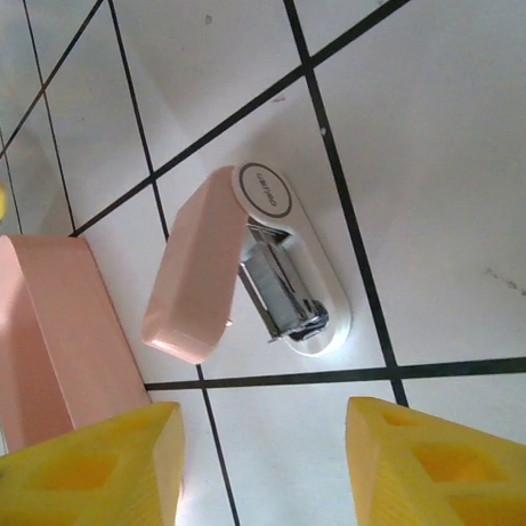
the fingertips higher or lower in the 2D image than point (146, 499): higher
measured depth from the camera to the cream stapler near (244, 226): 0.134 m
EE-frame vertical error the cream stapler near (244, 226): 0.021 m up
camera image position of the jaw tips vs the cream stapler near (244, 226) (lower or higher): lower
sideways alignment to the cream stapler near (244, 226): 0.005 m to the left
